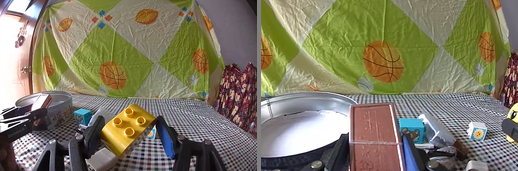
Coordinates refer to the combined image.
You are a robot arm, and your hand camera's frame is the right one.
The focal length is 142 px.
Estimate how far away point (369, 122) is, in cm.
12.1
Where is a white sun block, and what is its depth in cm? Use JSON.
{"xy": [477, 131], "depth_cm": 24.9}
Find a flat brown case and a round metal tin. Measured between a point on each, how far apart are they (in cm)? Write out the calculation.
Flat brown case: pixel (376, 144), depth ≈ 10.7 cm
Round metal tin: pixel (290, 126), depth ≈ 28.5 cm
Offset across the image ≈ 19.8 cm
Depth offset = 28.5 - 10.7 = 17.8 cm
Distance = sqrt(offset across the image^2 + depth offset^2) = sqrt(19.8^2 + 17.8^2) = 26.6 cm
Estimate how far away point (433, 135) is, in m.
0.21
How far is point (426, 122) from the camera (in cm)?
23.9
